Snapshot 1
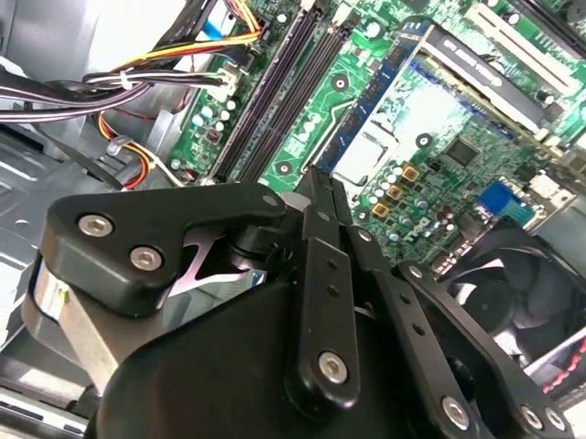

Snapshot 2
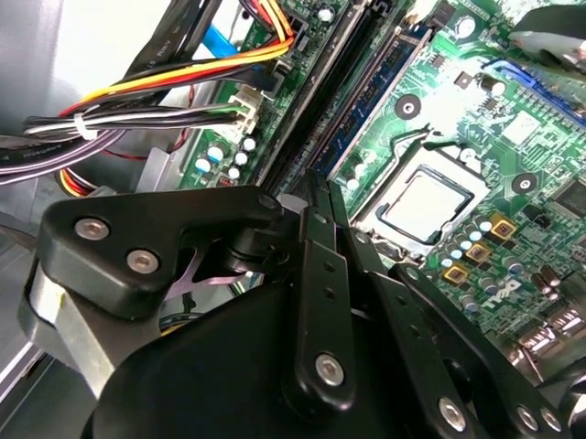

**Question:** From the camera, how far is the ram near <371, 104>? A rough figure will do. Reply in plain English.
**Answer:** The camera is 17 cm from the ram near <371, 104>.

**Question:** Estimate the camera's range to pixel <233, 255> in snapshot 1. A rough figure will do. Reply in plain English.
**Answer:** 11 cm, roughly.

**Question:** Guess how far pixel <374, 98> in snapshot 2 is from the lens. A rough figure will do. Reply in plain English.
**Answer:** About 17 cm.

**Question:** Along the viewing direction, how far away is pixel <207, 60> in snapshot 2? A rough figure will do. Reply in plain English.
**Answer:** Roughly 12 cm.

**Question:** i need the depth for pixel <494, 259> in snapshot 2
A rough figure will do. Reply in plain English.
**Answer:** About 21 cm.

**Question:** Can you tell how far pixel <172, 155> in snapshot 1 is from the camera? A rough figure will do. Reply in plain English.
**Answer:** Roughly 29 cm from the viewpoint.

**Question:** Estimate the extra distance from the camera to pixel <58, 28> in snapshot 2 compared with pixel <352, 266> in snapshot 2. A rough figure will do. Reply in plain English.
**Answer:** Estimated 7 cm.

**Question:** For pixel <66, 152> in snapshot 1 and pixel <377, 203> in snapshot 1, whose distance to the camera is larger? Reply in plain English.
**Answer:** pixel <377, 203> in snapshot 1

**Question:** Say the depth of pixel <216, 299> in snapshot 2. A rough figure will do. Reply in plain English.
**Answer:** Somewhere near 26 cm.

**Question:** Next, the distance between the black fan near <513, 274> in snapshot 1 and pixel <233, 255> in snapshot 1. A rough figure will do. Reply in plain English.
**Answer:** The distance is about 19 cm.

